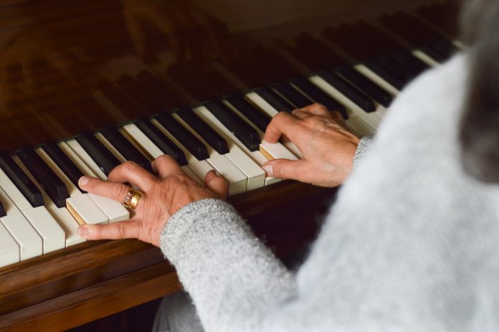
(1) In this picture, how far from the camera is the black piano key @ 318,95? (in cm)
Solution: 121.8
(2) What depth would a depth sensor at the camera report for the depressed white key @ 59,214? (in cm)
Solution: 99.7
(3) What's the range from the camera to the ribbed knit cuff @ 188,221? (in cm)
Solution: 95.8
(4) Can you measure the depressed white key @ 59,214 to the ribbed knit cuff @ 188,221? (in cm)
Solution: 12.3
